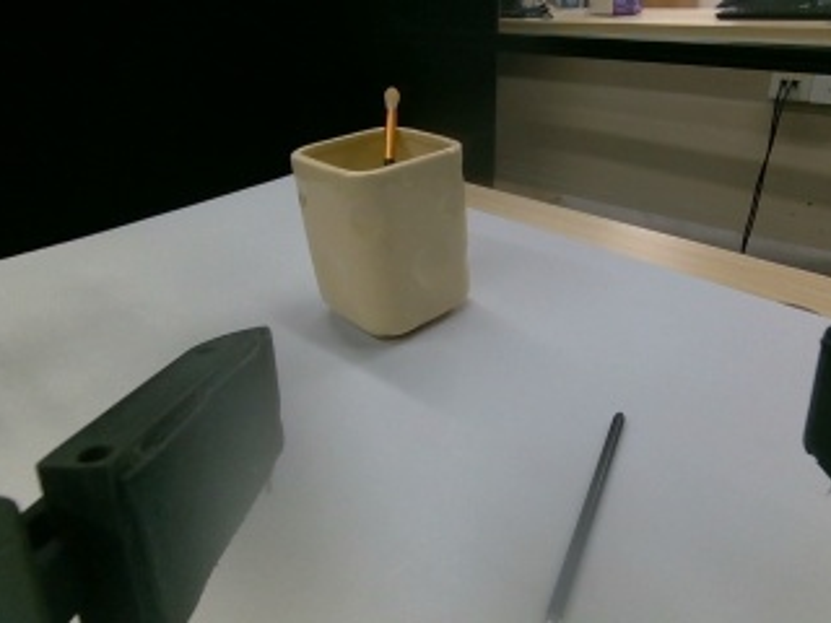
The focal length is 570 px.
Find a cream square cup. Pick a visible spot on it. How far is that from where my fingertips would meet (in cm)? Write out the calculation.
Where the fingertips would meet: at (537, 343), depth ≈ 11.2 cm
Cream square cup: at (385, 214), depth ≈ 31.1 cm
Forward = object depth - fingertip depth = 31.1 - 11.2 = 19.9 cm
Right of the fingertips ≈ -6.8 cm
Down from the fingertips ≈ -5.9 cm
Distance = √(forward² + right² + down²) = √(19.9² + (-6.8)² + (-5.9)²) = 21.8 cm
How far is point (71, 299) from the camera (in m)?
0.423
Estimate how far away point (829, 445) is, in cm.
8.3
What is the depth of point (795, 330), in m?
0.348
